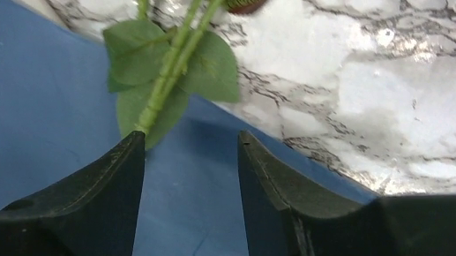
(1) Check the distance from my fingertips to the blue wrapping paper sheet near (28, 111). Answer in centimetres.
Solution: ~11.0 centimetres
